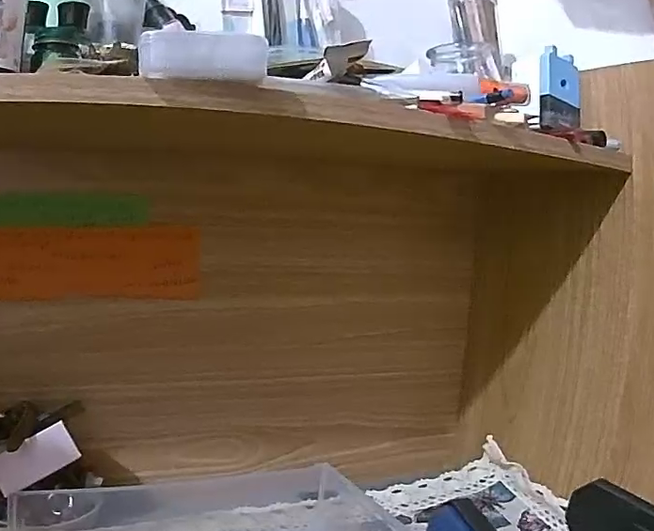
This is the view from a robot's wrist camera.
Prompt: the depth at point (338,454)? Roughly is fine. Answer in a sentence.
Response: The camera is separated from point (338,454) by 60 centimeters.

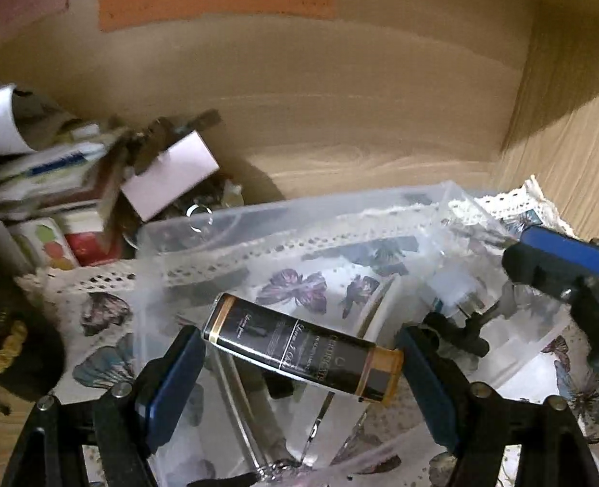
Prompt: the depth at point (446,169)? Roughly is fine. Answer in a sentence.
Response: The camera is separated from point (446,169) by 38 centimeters.

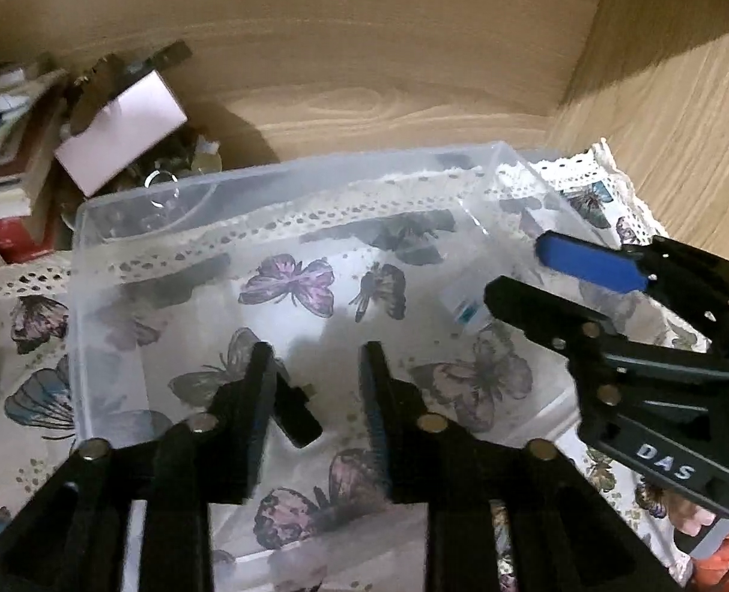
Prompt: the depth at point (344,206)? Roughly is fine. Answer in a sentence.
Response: The camera is separated from point (344,206) by 25 centimeters.

